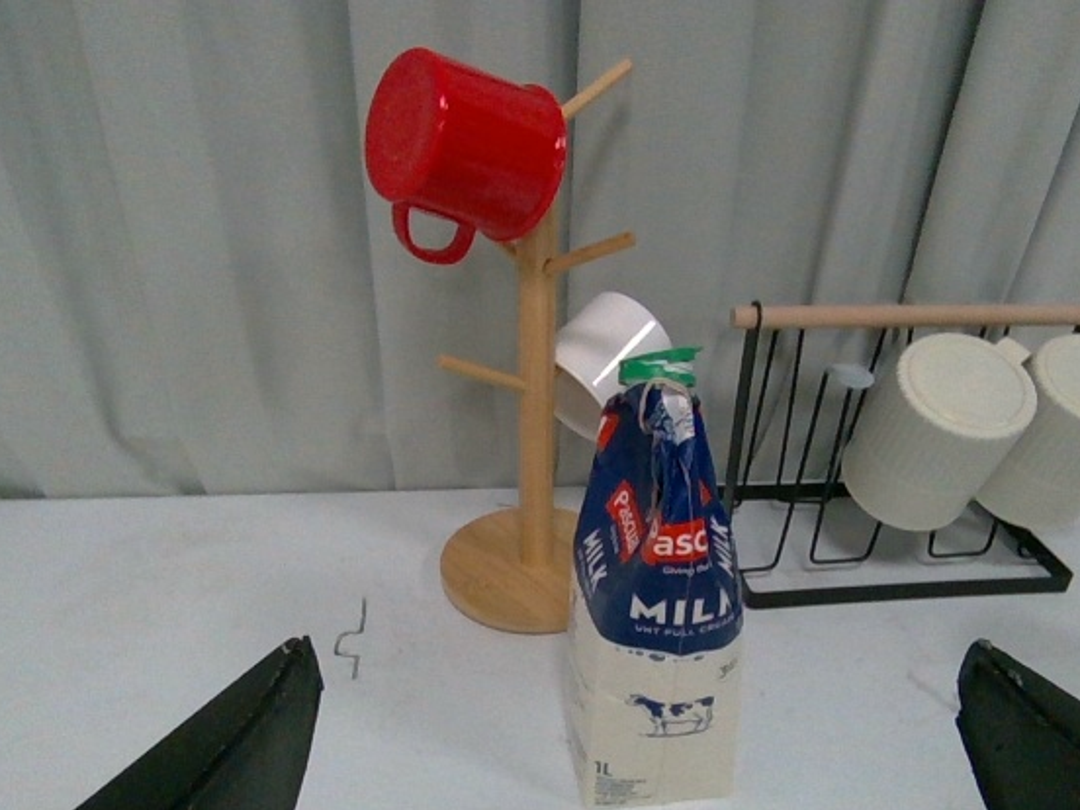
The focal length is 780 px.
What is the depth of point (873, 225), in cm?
50.9
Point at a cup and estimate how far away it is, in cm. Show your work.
Location: (947, 411)
Edges: (869, 513), (999, 342)
Size in the image = sqrt((999 - 869)^2 + (513 - 342)^2) = 215 px
Actual size ≈ 12.1 cm
Depth = focal length * actual size / size in the image = 780 * 12.1 / 215 = 43.9 cm
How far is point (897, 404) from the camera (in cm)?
43.0
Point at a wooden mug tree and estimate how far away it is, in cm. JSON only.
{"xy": [507, 558], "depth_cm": 52.1}
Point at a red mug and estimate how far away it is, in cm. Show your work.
Location: (464, 145)
Edges: (367, 135), (552, 197)
Size in the image = sqrt((552 - 367)^2 + (197 - 135)^2) = 195 px
Actual size ≈ 8.9 cm
Depth = focal length * actual size / size in the image = 780 * 8.9 / 195 = 35.6 cm
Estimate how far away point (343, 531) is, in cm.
57.2
